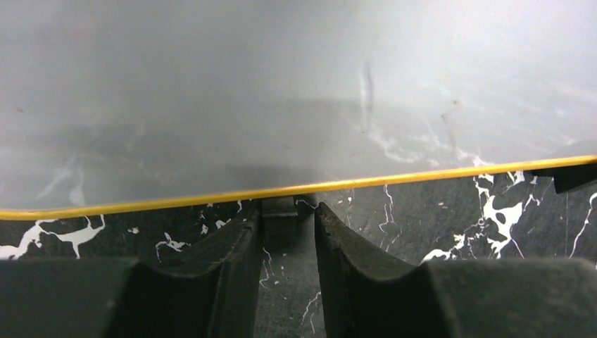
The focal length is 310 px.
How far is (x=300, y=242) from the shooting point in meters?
0.16

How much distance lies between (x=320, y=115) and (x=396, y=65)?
1.57 inches

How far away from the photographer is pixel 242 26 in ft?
0.41

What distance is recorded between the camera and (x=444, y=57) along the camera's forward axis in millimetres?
134

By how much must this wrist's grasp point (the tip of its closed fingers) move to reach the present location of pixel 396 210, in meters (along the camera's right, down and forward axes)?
(0.058, 0.003, 0.015)

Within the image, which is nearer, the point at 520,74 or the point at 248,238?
the point at 248,238

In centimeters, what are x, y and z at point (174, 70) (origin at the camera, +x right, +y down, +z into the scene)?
(-4.8, -4.2, 12.4)

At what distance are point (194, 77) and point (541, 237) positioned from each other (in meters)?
0.22

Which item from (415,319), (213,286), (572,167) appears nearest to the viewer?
(415,319)

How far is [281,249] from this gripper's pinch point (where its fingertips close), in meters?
0.03

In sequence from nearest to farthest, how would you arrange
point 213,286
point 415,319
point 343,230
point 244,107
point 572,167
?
point 415,319 → point 213,286 → point 343,230 → point 244,107 → point 572,167

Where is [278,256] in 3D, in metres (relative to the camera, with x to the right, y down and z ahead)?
(-0.008, 0.044, 0.159)

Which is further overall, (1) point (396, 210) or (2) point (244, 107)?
(1) point (396, 210)

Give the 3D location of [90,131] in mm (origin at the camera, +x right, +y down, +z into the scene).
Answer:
(-83, -17, 124)

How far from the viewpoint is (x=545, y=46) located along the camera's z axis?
138mm

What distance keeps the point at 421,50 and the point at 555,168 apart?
106 mm

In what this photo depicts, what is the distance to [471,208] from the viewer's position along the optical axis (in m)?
0.17

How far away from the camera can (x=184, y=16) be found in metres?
0.12

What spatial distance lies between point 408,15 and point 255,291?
0.454ft

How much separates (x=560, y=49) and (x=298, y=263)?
0.16 m

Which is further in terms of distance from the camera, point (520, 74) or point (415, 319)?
point (520, 74)

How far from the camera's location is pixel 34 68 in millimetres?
116

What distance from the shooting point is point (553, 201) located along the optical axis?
18.2 centimetres

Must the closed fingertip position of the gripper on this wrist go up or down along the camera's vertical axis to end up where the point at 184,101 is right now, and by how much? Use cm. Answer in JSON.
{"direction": "up", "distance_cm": 4.7}

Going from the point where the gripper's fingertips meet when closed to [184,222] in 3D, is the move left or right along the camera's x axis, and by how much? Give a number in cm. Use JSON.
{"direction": "left", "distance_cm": 5.0}

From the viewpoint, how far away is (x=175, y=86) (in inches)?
4.90

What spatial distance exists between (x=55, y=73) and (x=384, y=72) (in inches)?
5.28
